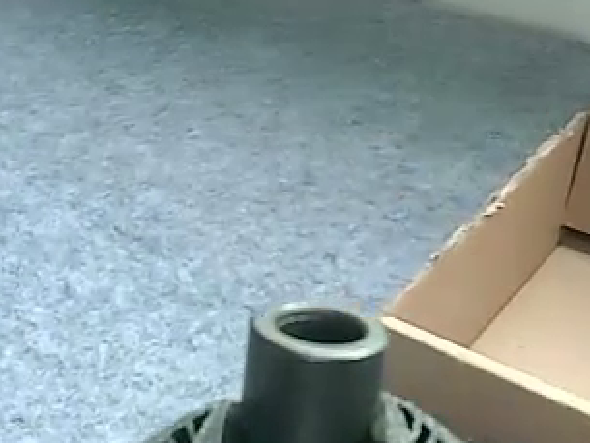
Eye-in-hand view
[request] Need depth of the black sleeve seen at x=312, y=440 from the camera. (in meters)
[reply] 0.112 m.
[request] How far off is pixel x=140, y=192 from whoever took this picture? (in meters)
[reply] 0.417 m.
[request] Quick sanity check: pixel x=93, y=194 more than 0.8 m out from the camera?
[reply] Nope.
